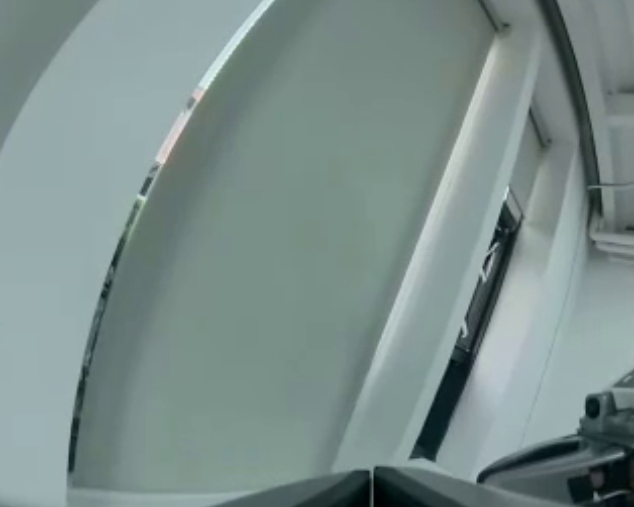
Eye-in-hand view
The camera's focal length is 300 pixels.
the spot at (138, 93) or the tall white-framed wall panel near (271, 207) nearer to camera The spot at (138, 93).
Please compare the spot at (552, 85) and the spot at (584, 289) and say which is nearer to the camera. The spot at (552, 85).
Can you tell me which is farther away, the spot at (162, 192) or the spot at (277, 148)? The spot at (277, 148).
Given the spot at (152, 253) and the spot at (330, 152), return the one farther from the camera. The spot at (330, 152).
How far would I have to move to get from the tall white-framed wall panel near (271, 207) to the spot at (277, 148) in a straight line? About 13.5 centimeters.
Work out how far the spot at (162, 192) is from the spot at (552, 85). About 192.5 centimeters.
